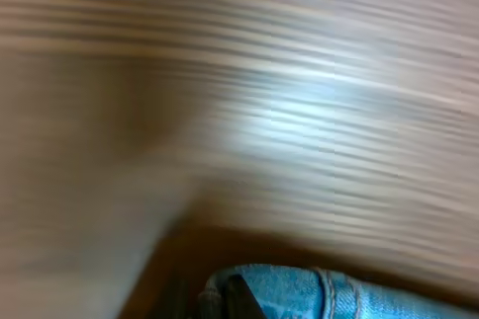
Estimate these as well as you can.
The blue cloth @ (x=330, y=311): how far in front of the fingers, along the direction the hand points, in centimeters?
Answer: 1.0
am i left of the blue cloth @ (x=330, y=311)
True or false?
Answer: true
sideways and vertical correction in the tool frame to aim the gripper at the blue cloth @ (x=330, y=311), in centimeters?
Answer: right: 4.4, then down: 2.2
